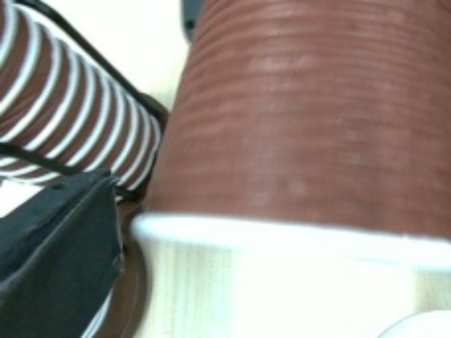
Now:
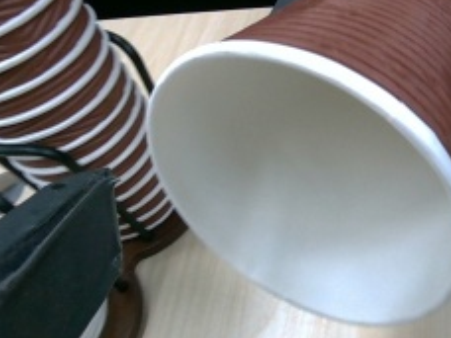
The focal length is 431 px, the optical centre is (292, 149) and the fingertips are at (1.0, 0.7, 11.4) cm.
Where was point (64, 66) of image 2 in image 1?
out of view
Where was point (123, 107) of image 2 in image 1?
[58, 76]
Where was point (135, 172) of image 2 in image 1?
[95, 141]
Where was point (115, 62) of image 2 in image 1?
[31, 29]
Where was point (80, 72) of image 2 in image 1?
out of view
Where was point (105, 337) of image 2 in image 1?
[115, 303]
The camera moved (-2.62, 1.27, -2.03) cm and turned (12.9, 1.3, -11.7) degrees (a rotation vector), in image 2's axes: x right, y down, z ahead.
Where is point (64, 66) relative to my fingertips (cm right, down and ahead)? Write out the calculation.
In image 1: out of view, so can't triangulate
Estimated depth ≈ 21.0 cm
Right of the camera = (x − centre x) × depth / focal length = (64 − 292) × 21.0 / 431 = -11.1 cm
Down from the camera = (y − centre y) × depth / focal length = (66 − 149) × 21.0 / 431 = -4.0 cm
From the fingertips = (right, down, depth) − fingertips = (-11.1, -4.0, 21.0) − (1.0, 0.7, 11.4) = (-12.1, -4.7, 9.6) cm
Between the fingers? no
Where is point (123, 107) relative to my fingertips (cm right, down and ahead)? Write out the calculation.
In image 1: (58, 76)
Lens distortion: small
Corrected for the turn = (58, 76) rotated by (-12.9, -1.3, 11.7) degrees = (61, 127)
Shift in x = 61 − 123 = -62 px
Pixels from centre = 61 − 292 = -231 px
Depth = (focal length × move right − pixels from centre × move ahead) / shift = (431 × (-2.62) − (-231) × (-2.03)) / (-62) = (-1129.22 − 468.93) / (-62) = -1598.15 / (-62) = 25.8 cm
Right of the camera = (x − centre x) × depth / focal length = (123 − 292) × 25.8 / 431 = -10.1 cm
Down from the camera = (y − centre y) × depth / focal length = (107 − 149) × 25.8 / 431 = -2.5 cm
From the fingertips = (right, down, depth) − fingertips = (-10.1, -2.5, 25.8) − (1.0, 0.7, 11.4) = (-11.1, -3.2, 14.4) cm
Between the fingers? no
